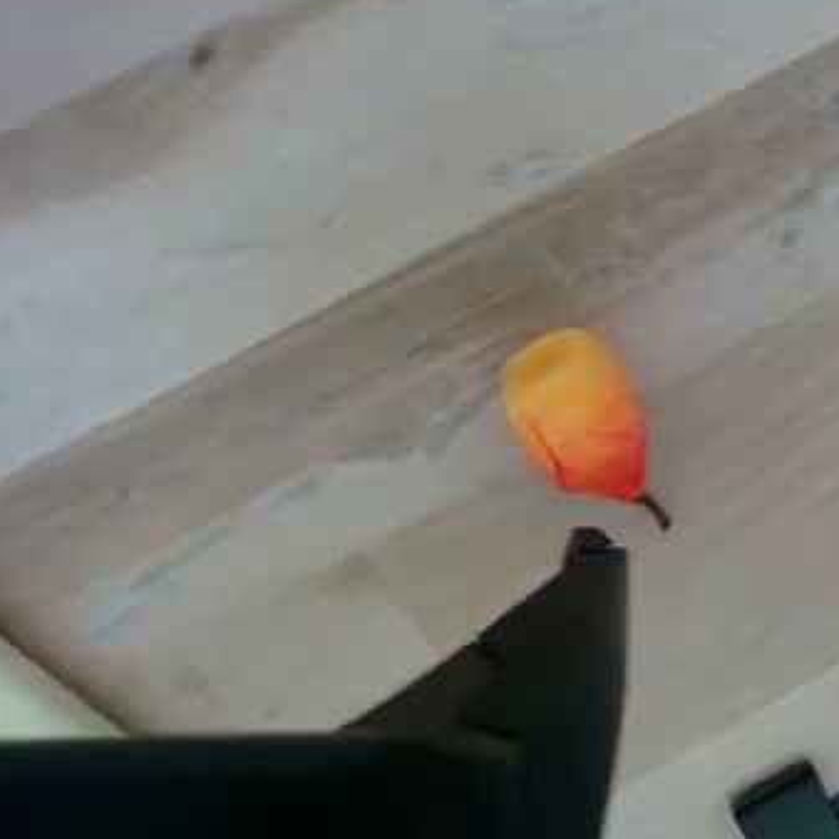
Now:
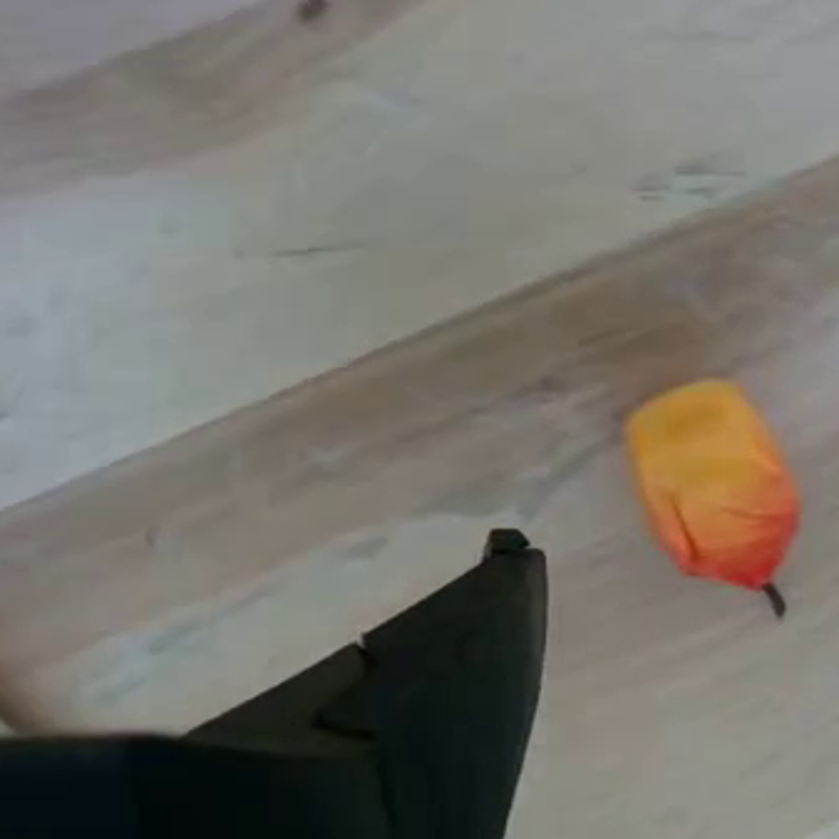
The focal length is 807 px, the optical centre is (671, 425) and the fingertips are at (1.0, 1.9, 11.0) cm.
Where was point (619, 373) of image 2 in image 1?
[496, 329]
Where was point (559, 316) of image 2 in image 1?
[439, 286]
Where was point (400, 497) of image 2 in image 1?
[326, 446]
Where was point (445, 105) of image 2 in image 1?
[320, 123]
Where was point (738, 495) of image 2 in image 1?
[589, 419]
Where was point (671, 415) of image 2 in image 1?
[531, 359]
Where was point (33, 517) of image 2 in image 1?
[25, 484]
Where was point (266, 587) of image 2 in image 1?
[224, 529]
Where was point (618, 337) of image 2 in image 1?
[491, 299]
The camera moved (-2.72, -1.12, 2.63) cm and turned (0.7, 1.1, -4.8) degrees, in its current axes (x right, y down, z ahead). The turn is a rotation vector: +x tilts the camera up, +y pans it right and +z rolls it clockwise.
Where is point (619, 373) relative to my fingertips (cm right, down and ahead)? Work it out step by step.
Same point in image 1: (496, 329)
Lens distortion: small
With the camera's turn undone = (496, 329) rotated by (-0.7, -1.1, 4.8) degrees = (488, 324)
Shift in x = 488 − 619 = -131 px
Pixels from centre = 488 − 671 = -183 px
Depth = (focal length × move right − pixels from centre × move ahead) ÷ shift = (807 × (-2.72) − (-183) × 2.63) ÷ (-131) = (-2195.04 − (-481.29)) ÷ (-131) = -1713.75 ÷ (-131) = 13.1 cm
Right of the camera = (x − centre x) × depth ÷ focal length = (619 − 671) × 13.1 ÷ 807 = -0.8 cm
Down from the camera = (y − centre y) × depth ÷ focal length = (373 − 425) × 13.1 ÷ 807 = -0.8 cm
From the fingertips = (right, down, depth) − fingertips = (-0.8, -0.8, 13.1) − (1.0, 1.9, 11.0) = (-1.8, -2.7, 2.1) cm
Between the fingers? no
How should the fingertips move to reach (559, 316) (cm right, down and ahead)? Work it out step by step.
Same point in image 1: (439, 286)
Lens distortion: small
With the camera's turn undone = (439, 286) rotated by (-0.7, -1.1, 4.8) degrees = (435, 276)
Shift in x = 435 − 559 = -124 px
Pixels from centre = 435 − 671 = -236 px
Depth = (focal length × move right − pixels from centre × move ahead) ÷ shift = (807 × (-2.72) − (-236) × 2.63) ÷ (-124) = (-2195.04 − (-620.68)) ÷ (-124) = -1574.36 ÷ (-124) = 12.7 cm
Right of the camera = (x − centre x) × depth ÷ focal length = (559 − 671) × 12.7 ÷ 807 = -1.8 cm
Down from the camera = (y − centre y) × depth ÷ focal length = (316 − 425) × 12.7 ÷ 807 = -1.7 cm
From the fingertips = (right, down, depth) − fingertips = (-1.8, -1.7, 12.7) − (1.0, 1.9, 11.0) = (-2.8, -3.6, 1.7) cm
Between the fingers? no
